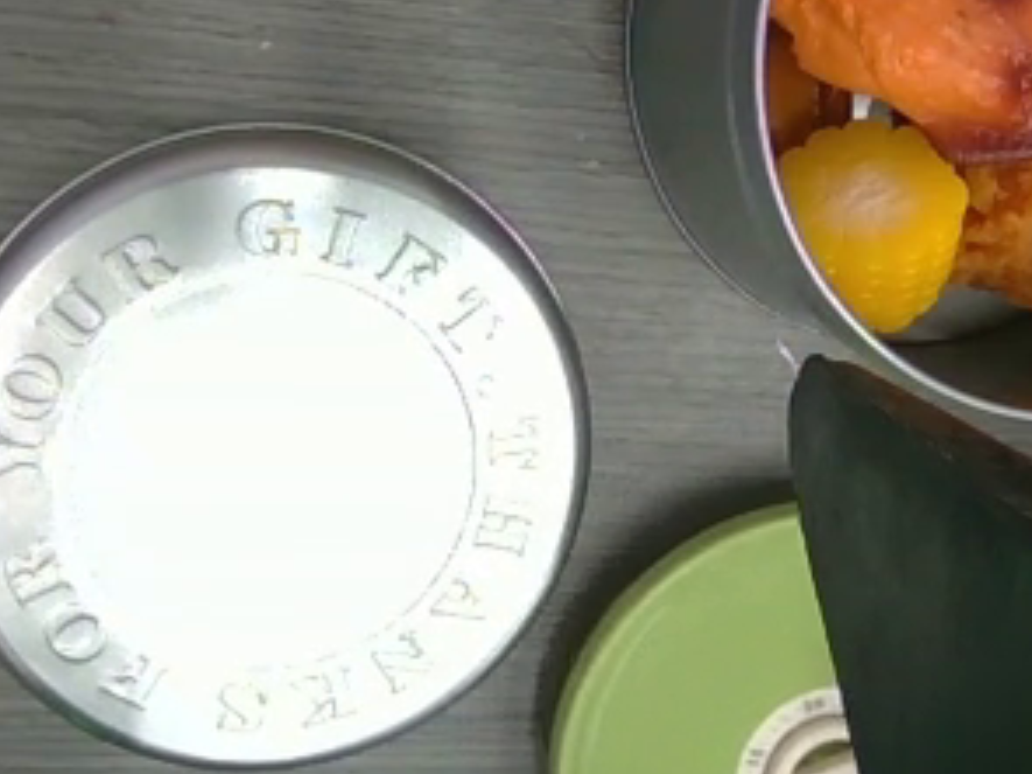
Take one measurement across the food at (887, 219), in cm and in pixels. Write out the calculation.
Physical size: about 3.8 cm
Endpoints: (827, 129), (938, 295)
Size in the image = sqrt((938 - 827)^2 + (295 - 129)^2) = 200 px
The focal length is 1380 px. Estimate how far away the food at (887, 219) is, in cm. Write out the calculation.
Distance from the camera = focal length * physical size / size in the image = 1380 * 3.8 / 200 = 26.2 cm
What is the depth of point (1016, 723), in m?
0.10
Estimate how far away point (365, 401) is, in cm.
27.3
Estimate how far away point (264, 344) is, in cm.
26.7
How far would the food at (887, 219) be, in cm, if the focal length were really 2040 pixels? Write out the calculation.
Distance from the camera = focal length * physical size / size in the image = 2040 * 3.8 / 200 = 38.8 cm
